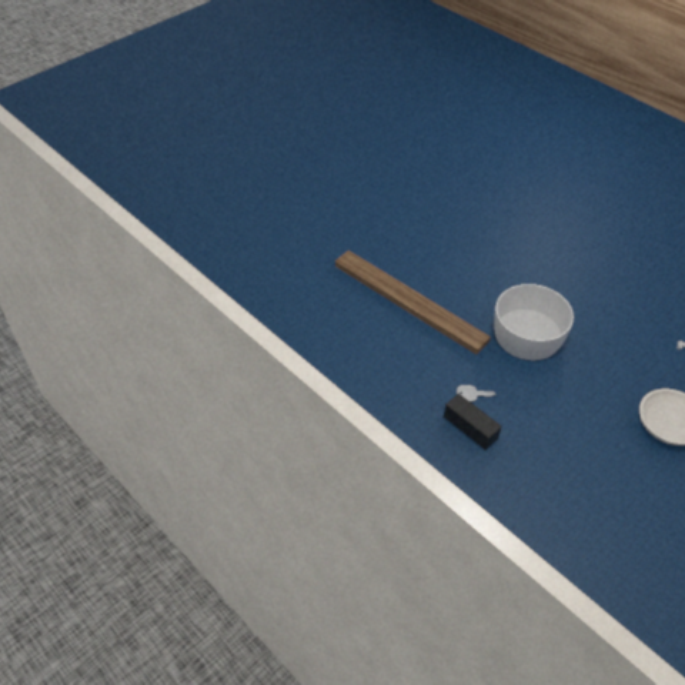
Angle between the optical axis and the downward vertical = 40°
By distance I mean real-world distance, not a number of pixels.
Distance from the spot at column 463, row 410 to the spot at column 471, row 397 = 5.4 cm
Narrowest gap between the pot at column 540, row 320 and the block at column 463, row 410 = 12.2 cm
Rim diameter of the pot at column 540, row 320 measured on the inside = 10.6 cm
